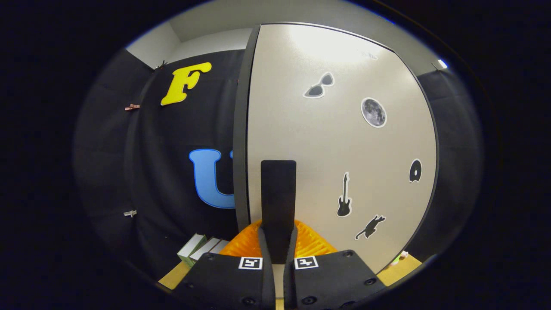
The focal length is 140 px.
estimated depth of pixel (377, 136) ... 14.3 cm
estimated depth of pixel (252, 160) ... 14.4 cm
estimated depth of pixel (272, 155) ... 14.4 cm
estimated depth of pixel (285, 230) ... 11.5 cm
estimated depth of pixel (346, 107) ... 14.1 cm
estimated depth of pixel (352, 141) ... 14.3 cm
